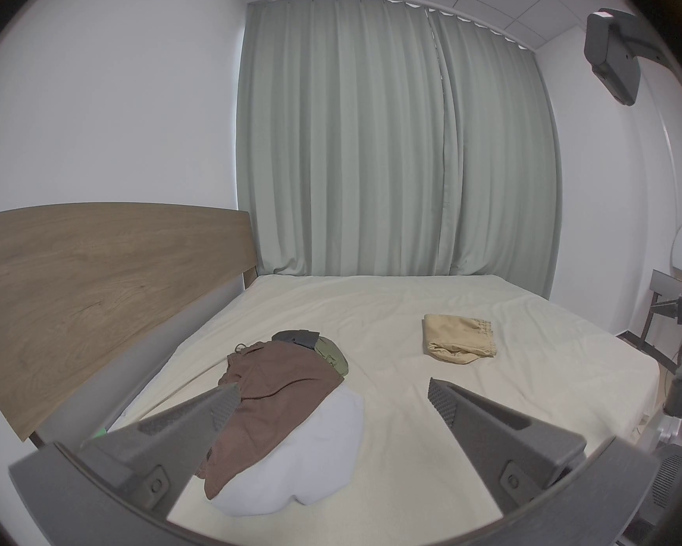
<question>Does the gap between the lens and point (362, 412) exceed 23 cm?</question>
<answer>Yes</answer>
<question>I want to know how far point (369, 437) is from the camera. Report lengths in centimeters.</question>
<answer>Estimated at 32.1 cm.</answer>
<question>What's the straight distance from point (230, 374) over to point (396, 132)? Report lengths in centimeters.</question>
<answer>Roughly 163.5 cm.</answer>
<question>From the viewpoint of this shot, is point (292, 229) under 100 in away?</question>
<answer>Yes</answer>
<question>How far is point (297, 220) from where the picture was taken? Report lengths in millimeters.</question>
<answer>1399 mm from the camera.</answer>
